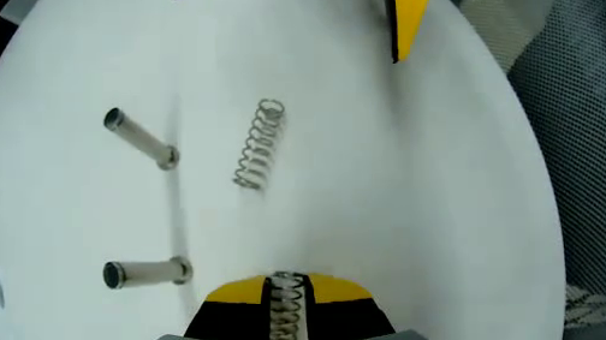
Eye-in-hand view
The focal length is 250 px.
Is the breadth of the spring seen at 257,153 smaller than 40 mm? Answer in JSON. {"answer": true}
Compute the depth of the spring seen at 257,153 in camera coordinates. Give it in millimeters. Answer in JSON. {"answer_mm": 142}
